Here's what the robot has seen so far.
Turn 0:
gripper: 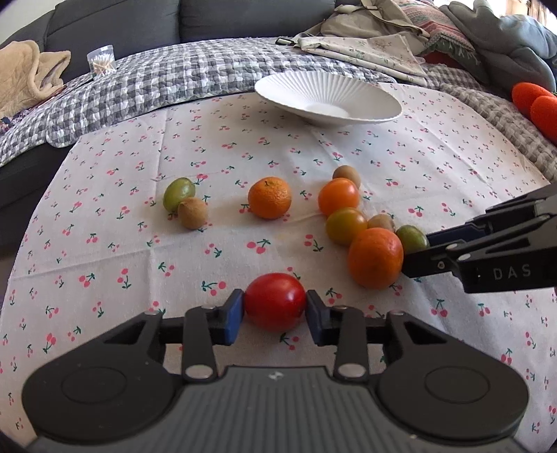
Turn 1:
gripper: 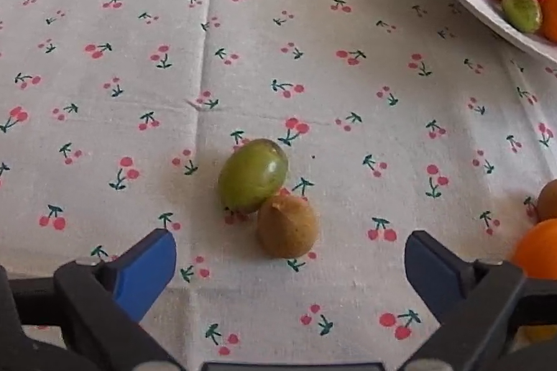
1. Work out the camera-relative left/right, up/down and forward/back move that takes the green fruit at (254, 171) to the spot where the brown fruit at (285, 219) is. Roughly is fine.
right by 1 centimeter, then down by 2 centimeters, then back by 1 centimeter
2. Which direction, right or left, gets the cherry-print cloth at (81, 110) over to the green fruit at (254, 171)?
right
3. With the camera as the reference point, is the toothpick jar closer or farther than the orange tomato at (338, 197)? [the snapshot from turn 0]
farther
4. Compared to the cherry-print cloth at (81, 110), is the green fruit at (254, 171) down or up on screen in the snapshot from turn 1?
down
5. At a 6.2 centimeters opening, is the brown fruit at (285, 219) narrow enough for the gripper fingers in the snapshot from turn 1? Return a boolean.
true
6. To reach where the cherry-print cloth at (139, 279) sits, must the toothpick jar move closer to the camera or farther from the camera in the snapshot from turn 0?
closer
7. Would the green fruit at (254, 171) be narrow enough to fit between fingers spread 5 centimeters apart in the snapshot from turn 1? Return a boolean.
true
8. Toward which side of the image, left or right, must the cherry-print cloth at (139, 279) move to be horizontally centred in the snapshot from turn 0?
right
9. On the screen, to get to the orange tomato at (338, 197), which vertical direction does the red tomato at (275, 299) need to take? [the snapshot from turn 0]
up
